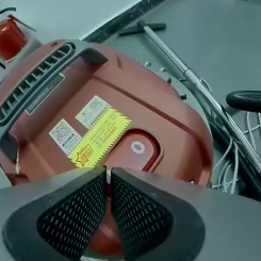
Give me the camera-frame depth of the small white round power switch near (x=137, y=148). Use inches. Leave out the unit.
5.2
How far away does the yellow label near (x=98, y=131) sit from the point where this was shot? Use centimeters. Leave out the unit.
13.9
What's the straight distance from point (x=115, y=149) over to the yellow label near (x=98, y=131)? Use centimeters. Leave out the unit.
2.2
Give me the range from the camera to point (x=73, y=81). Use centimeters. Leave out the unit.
15.2
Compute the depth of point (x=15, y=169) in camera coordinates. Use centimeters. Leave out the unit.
13.2
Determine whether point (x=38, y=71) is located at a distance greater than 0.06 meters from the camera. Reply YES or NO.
YES
